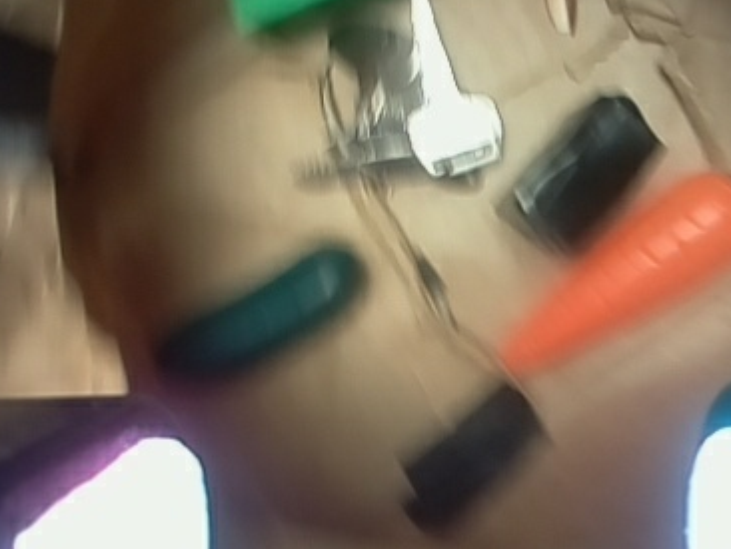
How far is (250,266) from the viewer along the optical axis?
224 millimetres

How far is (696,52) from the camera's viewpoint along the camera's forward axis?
0.639ft

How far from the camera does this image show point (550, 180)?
0.167m

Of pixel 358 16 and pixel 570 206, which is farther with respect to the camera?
pixel 358 16

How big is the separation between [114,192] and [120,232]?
14mm

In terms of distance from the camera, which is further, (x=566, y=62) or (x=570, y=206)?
(x=566, y=62)

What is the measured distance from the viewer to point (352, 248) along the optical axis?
0.693 ft

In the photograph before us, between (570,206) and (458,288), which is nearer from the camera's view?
(570,206)

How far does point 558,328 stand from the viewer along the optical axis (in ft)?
0.655

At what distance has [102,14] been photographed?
0.193 meters

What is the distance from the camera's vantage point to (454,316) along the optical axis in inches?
8.46

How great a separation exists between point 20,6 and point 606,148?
0.470 ft

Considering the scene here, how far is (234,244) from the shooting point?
0.225m

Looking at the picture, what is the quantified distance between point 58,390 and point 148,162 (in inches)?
4.29

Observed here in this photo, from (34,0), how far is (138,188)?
0.089 meters

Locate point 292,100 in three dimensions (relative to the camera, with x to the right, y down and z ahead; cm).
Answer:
(-2.5, -5.7, 21.7)

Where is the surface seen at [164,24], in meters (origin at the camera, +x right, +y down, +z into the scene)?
(-0.066, -0.081, 0.213)

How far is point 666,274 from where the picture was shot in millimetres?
187

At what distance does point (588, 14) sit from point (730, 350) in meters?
0.117

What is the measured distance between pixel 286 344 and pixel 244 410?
0.101 feet

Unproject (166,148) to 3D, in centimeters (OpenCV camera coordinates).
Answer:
(-6.8, -4.2, 22.5)
